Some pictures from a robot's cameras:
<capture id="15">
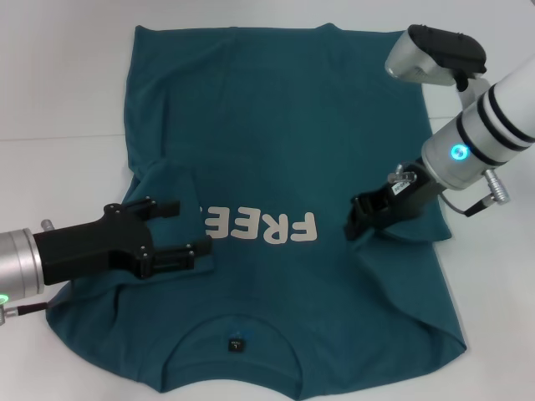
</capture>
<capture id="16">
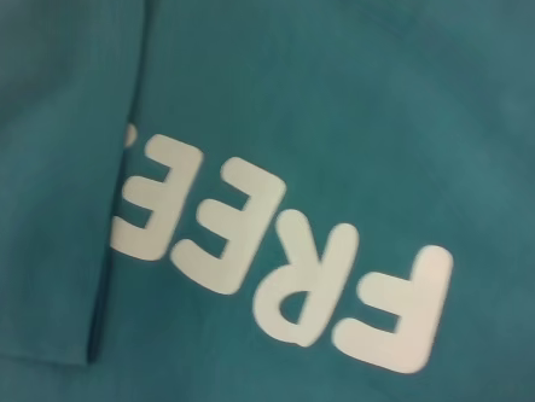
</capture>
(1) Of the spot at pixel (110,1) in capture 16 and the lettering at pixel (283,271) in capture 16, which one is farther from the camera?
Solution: spot at pixel (110,1) in capture 16
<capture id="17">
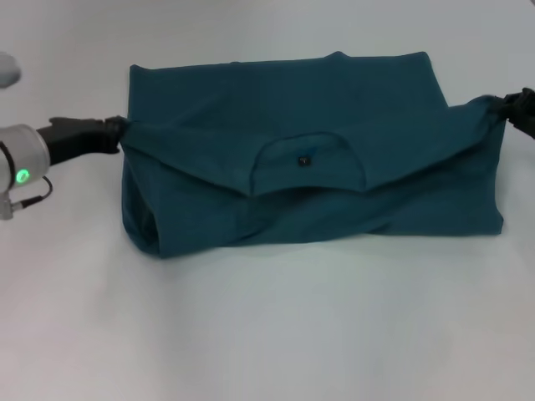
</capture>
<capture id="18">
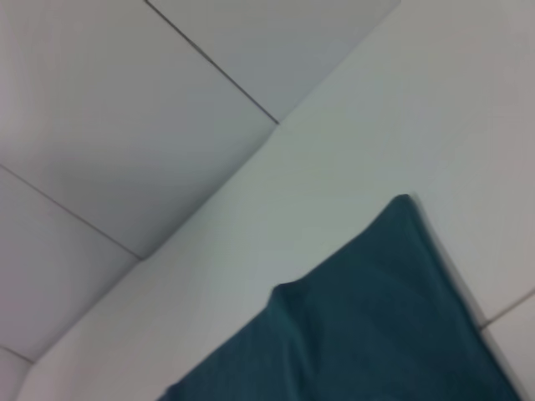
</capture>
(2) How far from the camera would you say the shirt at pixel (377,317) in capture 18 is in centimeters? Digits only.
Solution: 40.2
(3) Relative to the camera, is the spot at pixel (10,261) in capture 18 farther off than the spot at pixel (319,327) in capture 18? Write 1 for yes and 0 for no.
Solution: 1
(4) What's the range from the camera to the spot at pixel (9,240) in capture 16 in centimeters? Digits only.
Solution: 34.0
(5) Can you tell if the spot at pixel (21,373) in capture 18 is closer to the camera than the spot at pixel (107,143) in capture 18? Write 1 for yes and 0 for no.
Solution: 0
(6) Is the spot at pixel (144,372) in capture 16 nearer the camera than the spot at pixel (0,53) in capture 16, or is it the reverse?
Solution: spot at pixel (144,372) in capture 16
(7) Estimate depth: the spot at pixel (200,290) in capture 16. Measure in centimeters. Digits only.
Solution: 29.5
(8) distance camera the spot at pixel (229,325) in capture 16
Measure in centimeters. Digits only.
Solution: 28.6
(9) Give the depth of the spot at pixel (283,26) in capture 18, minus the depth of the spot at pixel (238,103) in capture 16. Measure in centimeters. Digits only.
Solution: 47.2
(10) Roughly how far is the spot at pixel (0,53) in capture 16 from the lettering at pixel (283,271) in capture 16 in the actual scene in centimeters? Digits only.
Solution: 17.5
